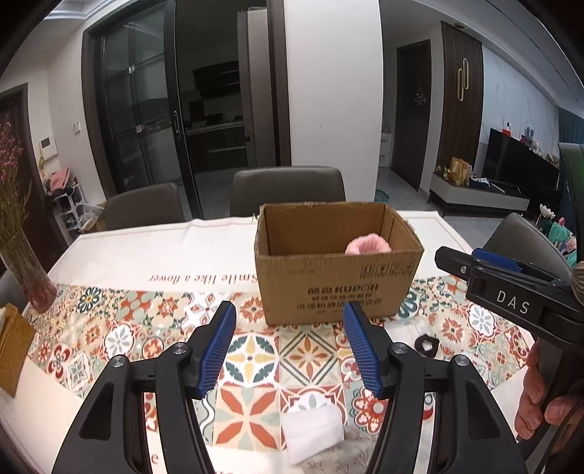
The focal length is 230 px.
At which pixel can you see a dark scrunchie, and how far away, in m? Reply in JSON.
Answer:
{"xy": [425, 345], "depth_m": 0.290}

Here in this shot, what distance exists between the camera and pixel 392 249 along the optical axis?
1.211 ft

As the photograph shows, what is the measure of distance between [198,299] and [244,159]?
307.4cm

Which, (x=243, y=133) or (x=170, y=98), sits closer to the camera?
(x=170, y=98)

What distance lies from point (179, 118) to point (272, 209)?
4.391 feet

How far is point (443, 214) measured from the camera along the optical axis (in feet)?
6.61

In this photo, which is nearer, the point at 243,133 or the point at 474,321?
the point at 474,321

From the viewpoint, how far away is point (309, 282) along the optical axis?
0.953 feet

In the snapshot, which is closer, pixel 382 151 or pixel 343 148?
pixel 343 148

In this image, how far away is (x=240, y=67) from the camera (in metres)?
1.13

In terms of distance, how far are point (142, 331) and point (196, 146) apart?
329.9 centimetres

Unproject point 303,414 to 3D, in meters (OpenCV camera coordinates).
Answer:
(0.019, 0.221, 0.238)

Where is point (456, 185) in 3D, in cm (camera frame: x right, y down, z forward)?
(172.9, -64.5, 178.5)

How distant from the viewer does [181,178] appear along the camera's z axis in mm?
1487

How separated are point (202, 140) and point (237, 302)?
324.2 cm

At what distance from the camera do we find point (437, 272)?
432mm

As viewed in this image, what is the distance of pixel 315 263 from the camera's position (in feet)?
0.89

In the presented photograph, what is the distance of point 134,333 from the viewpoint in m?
0.34
